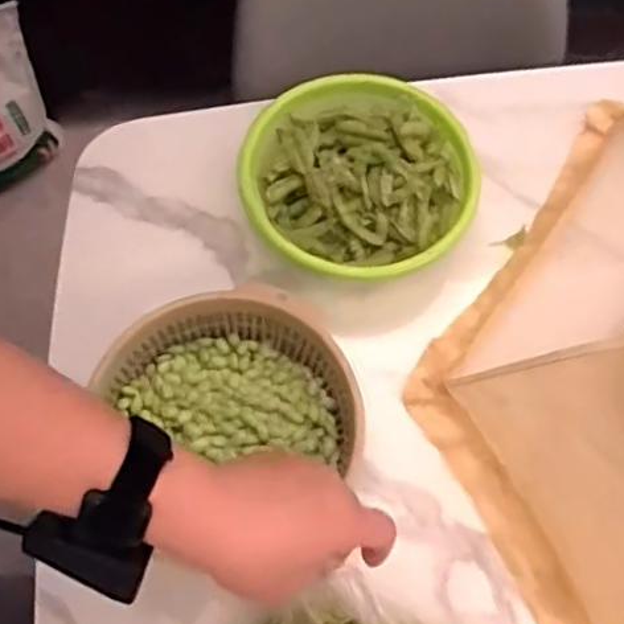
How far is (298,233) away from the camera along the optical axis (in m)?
0.70

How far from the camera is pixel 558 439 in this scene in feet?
1.88

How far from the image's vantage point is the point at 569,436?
22.45 inches

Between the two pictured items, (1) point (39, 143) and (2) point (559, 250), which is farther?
(1) point (39, 143)

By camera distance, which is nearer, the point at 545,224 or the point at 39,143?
the point at 545,224

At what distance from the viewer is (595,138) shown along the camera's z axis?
76.7 centimetres

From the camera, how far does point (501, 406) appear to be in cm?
60.2

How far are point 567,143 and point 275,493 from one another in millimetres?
515

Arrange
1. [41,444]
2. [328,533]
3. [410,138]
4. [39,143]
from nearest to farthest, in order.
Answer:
[41,444], [328,533], [410,138], [39,143]

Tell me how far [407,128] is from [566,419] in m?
0.28

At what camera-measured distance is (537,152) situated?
76.0cm

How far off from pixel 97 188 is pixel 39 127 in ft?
3.29

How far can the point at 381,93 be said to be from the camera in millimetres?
707

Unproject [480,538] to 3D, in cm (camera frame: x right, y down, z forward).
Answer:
(13.2, 17.8, 62.0)

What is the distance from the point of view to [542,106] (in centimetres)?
78.4

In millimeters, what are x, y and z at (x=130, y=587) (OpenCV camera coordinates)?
(-102, 154, 435)

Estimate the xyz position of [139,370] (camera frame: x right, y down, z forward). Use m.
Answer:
(-0.143, 0.048, 0.629)

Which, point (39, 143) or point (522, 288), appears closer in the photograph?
point (522, 288)

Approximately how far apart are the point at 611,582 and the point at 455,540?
11.8 cm

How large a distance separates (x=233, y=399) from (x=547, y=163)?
0.40 metres

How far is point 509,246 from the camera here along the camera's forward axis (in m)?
0.71

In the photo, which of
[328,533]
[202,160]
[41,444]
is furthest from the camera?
[202,160]

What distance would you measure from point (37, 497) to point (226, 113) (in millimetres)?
507
